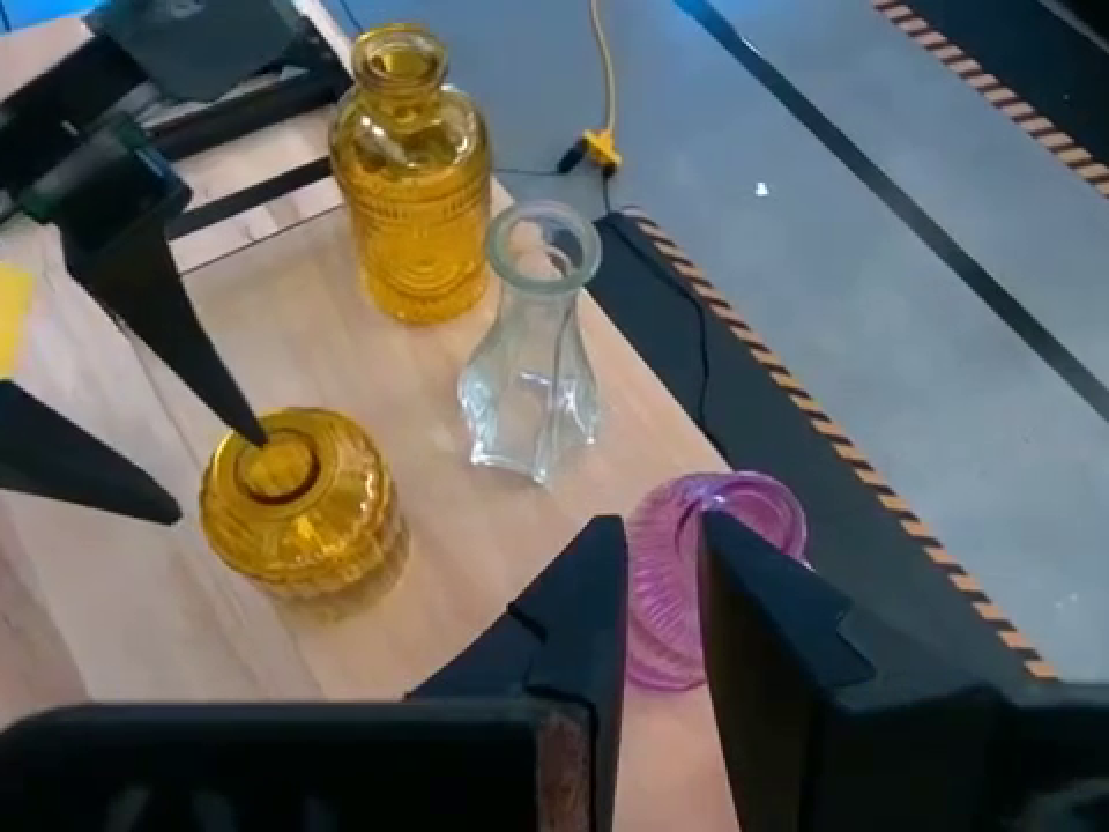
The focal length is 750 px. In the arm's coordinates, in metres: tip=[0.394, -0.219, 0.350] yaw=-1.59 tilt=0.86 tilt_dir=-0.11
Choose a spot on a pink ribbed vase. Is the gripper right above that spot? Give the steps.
Pink ribbed vase: at (754, 498)
Where the gripper would land: (563, 718)
Offset right in the picture: about 0.044 m
Offset up in the picture: about 0.044 m
Picture right, in the arm's axes = (cos(yaw), sin(yaw)) = (cos(-1.59), sin(-1.59)) = (-0.019, -1.000)
Picture up, in the arm's axes = (-sin(yaw), cos(yaw)) = (1.000, -0.019)
Move = offset right * picture right + offset up * picture up = 0.044 * (-0.019, -1.000) + 0.044 * (1.000, -0.019) = (0.043, -0.045) m
Target = tip + move = (0.394, -0.219) + (0.043, -0.045) = (0.437, -0.264) m
Distance to move = sqrt(0.043^2 + (-0.045)^2) = 0.062 m
Lined up (within 0.02 m)? 0.062 >= 0.02, so no
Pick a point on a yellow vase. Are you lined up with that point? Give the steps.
Yellow vase: at (410, 142)
Where the gripper would land: (563, 718)
Offset right in the picture: about -0.070 m
Offset up in the picture: about 0.188 m
Picture right, in the arm's axes = (cos(yaw), sin(yaw)) = (cos(-1.59), sin(-1.59)) = (-0.019, -1.000)
Picture up, in the arm's axes = (-sin(yaw), cos(yaw)) = (1.000, -0.019)
Move = offset right * picture right + offset up * picture up = -0.070 * (-0.019, -1.000) + 0.188 * (1.000, -0.019) = (0.189, 0.066) m
Target = tip + move = (0.394, -0.219) + (0.189, 0.066) = (0.583, -0.153) m
Distance to move = sqrt(0.189^2 + 0.066^2) = 0.200 m
Lined up (within 0.02 m)? 0.200 >= 0.02, so no
